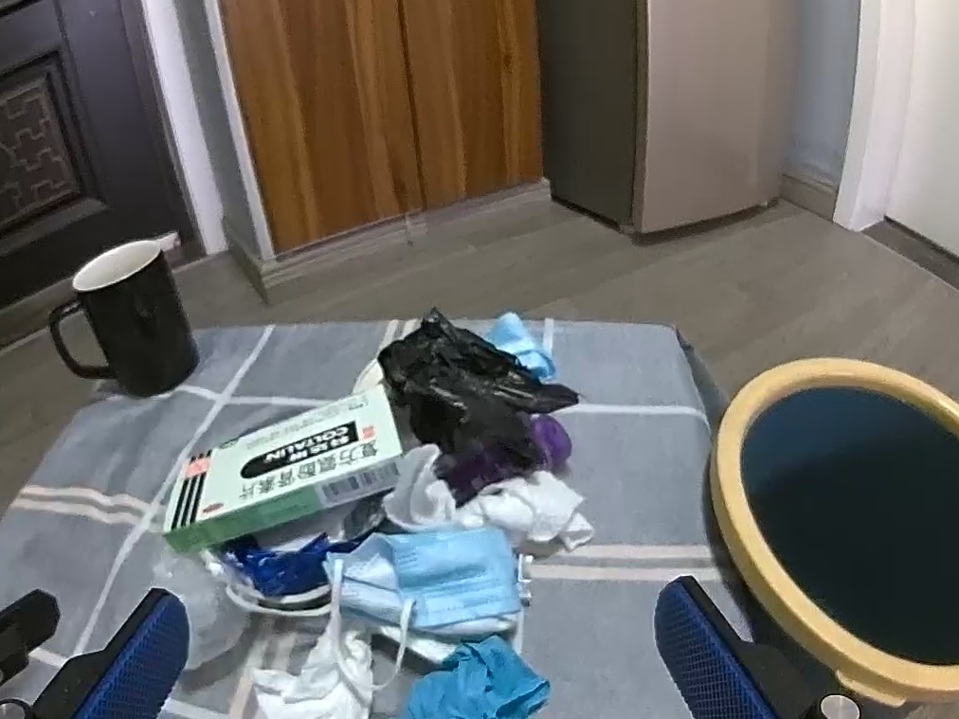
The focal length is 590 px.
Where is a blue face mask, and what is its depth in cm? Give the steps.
Pixel: (458, 578)
Endpoints: (340, 588), (519, 580)
Size in the image = √((519 - 340)² + (588 - 580)²) = 179 px
Actual size ≈ 8.2 cm
Distance from the camera = focal length × actual size / size in the image = 590 × 8.2 / 179 = 27.0 cm
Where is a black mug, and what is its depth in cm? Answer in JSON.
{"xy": [126, 291], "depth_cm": 39.8}
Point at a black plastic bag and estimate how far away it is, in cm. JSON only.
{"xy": [462, 394], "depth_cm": 28.5}
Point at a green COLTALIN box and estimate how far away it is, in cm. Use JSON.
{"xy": [336, 454], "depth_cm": 27.6}
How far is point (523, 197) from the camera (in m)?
1.146
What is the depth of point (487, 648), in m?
0.234
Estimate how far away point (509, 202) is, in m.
1.139
